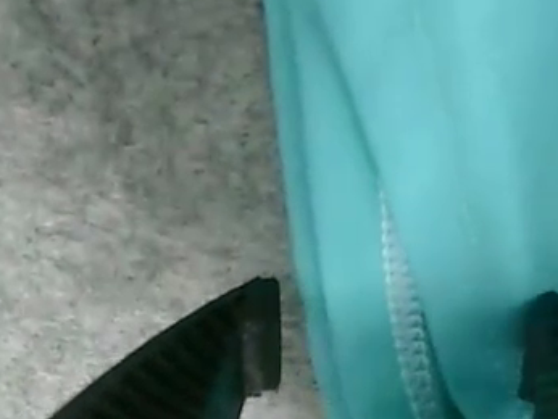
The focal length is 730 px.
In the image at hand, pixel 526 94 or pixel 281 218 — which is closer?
pixel 526 94

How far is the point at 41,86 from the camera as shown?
0.108 metres

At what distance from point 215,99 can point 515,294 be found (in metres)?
0.054

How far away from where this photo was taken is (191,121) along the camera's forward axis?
0.108m

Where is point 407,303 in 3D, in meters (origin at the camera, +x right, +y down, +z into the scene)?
(0.020, 0.015, 0.113)

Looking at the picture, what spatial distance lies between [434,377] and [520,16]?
0.196ft

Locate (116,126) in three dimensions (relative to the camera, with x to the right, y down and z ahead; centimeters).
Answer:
(-2.4, -1.2, 11.0)

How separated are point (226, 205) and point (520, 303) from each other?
4.8cm

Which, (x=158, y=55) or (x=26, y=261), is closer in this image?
(x=158, y=55)

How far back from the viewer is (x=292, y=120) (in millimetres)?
104

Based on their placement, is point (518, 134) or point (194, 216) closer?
point (518, 134)

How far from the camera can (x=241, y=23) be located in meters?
0.098

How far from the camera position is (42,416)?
152mm

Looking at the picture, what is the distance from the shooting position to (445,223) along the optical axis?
0.105 metres

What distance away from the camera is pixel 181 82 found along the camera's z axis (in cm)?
10.4

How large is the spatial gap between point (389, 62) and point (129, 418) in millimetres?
56

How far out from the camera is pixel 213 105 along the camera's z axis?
0.105 metres

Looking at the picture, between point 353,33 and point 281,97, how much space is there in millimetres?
16

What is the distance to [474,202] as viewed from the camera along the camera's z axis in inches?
4.05

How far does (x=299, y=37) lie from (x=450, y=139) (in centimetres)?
2.5

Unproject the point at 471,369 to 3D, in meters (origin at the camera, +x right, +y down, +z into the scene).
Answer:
(0.031, 0.026, 0.116)
